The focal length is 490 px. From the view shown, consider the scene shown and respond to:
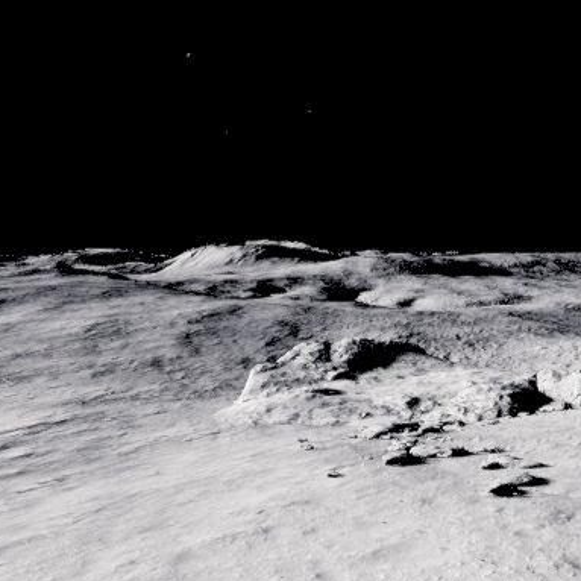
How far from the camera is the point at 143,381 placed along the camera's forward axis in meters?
51.0

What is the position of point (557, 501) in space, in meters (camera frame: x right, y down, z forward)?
(6.02, 4.90, 11.21)

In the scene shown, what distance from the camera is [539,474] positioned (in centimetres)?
1360

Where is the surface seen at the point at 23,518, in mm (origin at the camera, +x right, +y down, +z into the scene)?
(-8084, 6894, 12932)

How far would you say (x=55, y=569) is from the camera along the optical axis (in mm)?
9109

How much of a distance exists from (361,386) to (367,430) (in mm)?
15118

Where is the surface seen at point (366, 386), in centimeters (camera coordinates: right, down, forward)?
(610, 825, 4044)

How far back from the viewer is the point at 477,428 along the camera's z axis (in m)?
23.4

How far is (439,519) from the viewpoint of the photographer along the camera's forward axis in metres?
10.6

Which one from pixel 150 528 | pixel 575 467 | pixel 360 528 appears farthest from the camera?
pixel 575 467

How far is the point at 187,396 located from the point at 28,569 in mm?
35241

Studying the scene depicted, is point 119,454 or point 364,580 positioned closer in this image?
point 364,580

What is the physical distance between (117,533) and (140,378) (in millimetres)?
43348

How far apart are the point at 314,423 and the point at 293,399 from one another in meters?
3.88

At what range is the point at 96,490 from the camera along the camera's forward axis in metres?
15.6

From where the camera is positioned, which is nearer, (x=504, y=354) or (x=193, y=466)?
(x=193, y=466)

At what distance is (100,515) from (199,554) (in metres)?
5.02

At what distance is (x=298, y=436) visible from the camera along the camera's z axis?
25.4 meters

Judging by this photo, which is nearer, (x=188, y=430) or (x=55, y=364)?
(x=188, y=430)

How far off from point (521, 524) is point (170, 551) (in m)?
7.41

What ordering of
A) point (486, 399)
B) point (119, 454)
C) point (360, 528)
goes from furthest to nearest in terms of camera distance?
point (486, 399), point (119, 454), point (360, 528)

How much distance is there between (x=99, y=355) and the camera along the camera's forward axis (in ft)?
213

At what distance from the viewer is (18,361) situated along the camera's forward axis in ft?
203
